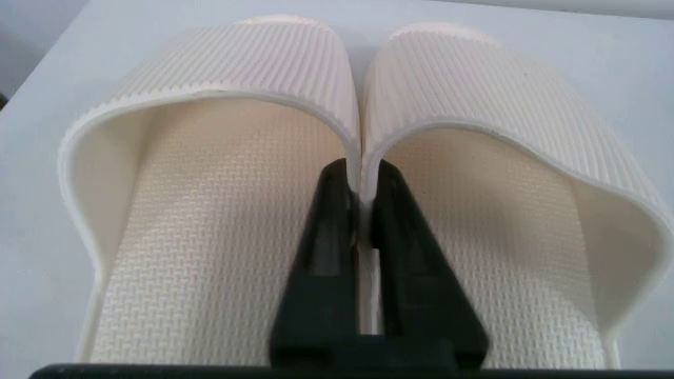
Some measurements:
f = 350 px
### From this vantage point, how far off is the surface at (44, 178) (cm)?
19.2

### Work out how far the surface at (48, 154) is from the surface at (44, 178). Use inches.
0.7

